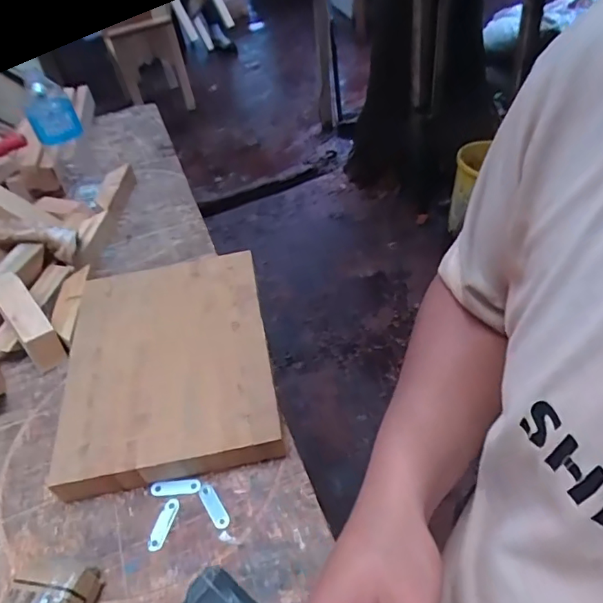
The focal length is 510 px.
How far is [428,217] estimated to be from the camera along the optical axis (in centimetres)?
211.4

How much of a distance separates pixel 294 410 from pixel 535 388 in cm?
136.9

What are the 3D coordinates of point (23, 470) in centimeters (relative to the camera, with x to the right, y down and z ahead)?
(-33.1, 20.2, 60.7)

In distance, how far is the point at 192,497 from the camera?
1.822ft

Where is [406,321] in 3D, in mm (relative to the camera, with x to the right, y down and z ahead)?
(367, 69, 1789)

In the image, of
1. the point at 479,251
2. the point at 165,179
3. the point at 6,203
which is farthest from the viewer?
the point at 165,179

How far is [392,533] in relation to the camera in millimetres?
286

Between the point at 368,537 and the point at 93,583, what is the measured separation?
1.106 feet

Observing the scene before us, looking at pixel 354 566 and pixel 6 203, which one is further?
pixel 6 203

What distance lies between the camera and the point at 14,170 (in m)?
1.004

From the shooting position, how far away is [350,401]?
5.126 feet

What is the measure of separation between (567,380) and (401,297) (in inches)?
65.17

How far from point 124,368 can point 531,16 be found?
125.0cm

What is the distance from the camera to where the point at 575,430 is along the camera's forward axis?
0.674 ft

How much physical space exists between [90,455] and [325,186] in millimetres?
2205

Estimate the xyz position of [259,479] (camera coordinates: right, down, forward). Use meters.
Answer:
(-0.047, 0.197, 0.564)

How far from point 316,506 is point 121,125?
1138mm

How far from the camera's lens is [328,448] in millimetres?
1481

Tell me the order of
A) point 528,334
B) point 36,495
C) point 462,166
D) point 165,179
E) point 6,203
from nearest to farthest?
1. point 528,334
2. point 36,495
3. point 6,203
4. point 165,179
5. point 462,166

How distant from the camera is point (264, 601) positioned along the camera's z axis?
0.479 meters

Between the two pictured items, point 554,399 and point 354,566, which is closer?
point 554,399

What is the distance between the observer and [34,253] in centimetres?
80.9
